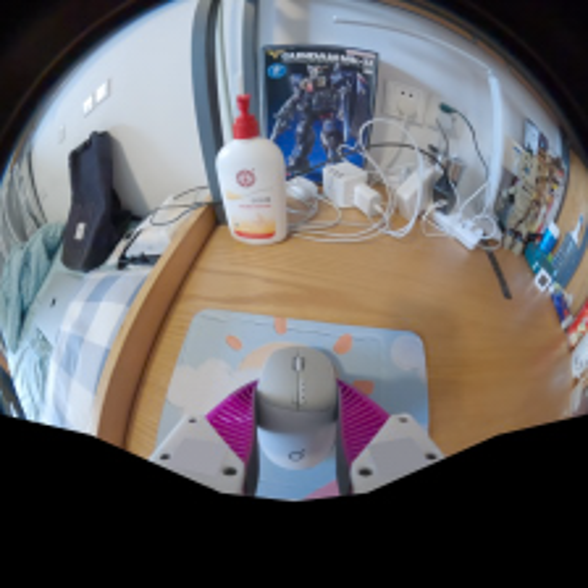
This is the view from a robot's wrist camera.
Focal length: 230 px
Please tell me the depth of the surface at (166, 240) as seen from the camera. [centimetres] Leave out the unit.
42.0
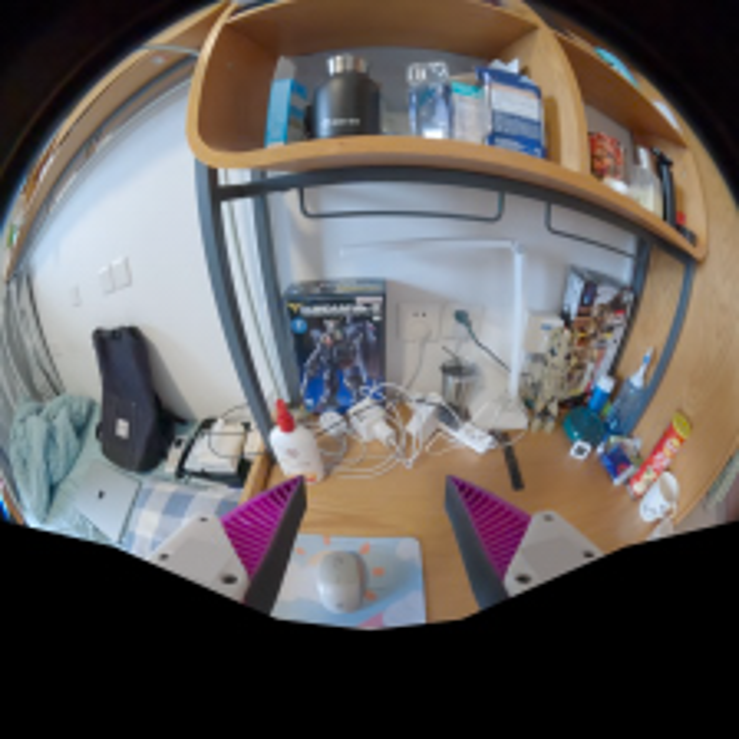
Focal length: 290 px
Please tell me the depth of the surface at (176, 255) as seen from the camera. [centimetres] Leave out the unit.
52.9
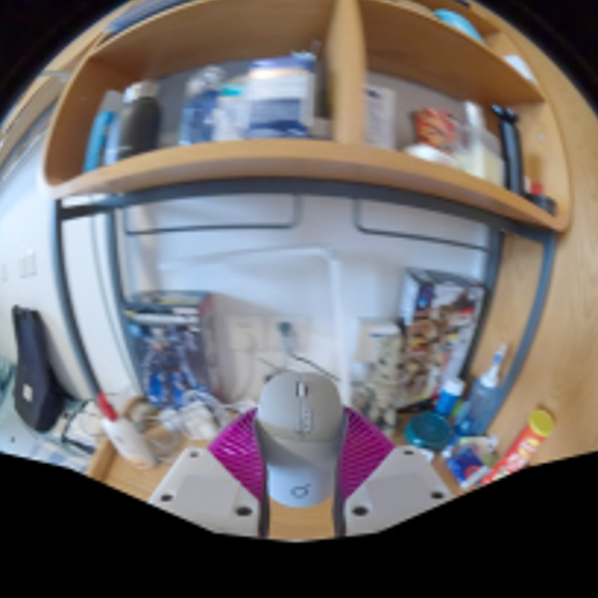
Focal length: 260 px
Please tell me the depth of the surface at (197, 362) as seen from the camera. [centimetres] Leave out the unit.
49.8
